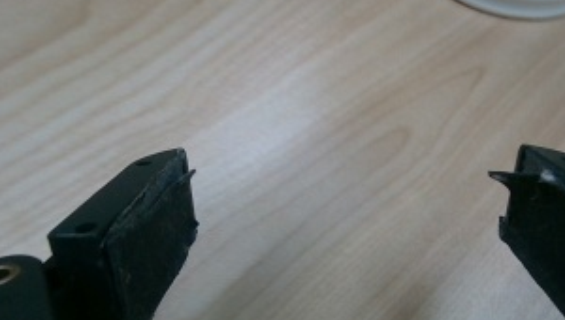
distance camera the spot at (x=6, y=38) -> 6.6 inches
distance camera the spot at (x=528, y=160) -> 3.5 inches
distance camera the spot at (x=311, y=17) -> 7.0 inches
distance camera the spot at (x=247, y=177) -> 5.4 inches
distance camera the spot at (x=53, y=23) -> 6.8 inches
distance camera the spot at (x=89, y=160) -> 5.5 inches
What's the as-the-crow-flies distance from the spot at (x=6, y=38) to the spot at (x=247, y=177)? -> 4.3 inches
